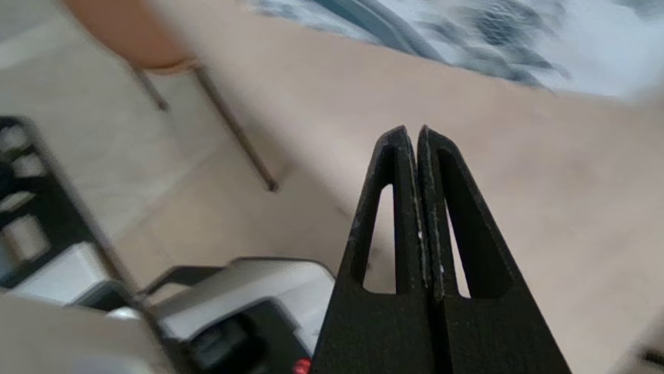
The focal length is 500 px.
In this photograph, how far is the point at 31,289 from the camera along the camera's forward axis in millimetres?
525

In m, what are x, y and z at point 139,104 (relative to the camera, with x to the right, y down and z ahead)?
(-0.539, -0.234, 1.429)

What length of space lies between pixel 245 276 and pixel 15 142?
0.411 metres

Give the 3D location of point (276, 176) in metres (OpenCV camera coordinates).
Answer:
(-0.135, -0.026, 1.238)

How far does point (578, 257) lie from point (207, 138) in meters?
1.162

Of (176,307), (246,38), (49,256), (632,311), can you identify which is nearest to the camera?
(632,311)

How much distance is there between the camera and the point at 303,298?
845 millimetres

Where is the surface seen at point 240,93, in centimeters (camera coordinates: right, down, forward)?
(-7.1, -7.3, 39.3)

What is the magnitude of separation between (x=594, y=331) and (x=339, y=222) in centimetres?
90.3

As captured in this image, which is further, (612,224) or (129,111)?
(129,111)

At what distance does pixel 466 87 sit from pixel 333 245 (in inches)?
33.21

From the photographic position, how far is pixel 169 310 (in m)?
0.893

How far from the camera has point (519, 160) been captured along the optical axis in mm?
309

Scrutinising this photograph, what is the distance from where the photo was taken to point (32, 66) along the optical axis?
1.591 meters

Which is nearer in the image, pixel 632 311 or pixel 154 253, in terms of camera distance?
pixel 632 311

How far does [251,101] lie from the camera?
38.5cm

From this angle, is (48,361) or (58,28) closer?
(48,361)

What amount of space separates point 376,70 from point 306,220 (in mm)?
846

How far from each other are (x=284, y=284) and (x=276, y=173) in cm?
43.4

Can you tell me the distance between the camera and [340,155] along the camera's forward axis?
0.341 metres

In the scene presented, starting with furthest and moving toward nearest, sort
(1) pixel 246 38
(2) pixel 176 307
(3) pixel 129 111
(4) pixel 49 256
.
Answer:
(3) pixel 129 111 → (2) pixel 176 307 → (4) pixel 49 256 → (1) pixel 246 38

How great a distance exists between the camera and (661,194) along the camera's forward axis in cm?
28.3

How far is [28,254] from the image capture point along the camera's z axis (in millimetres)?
550
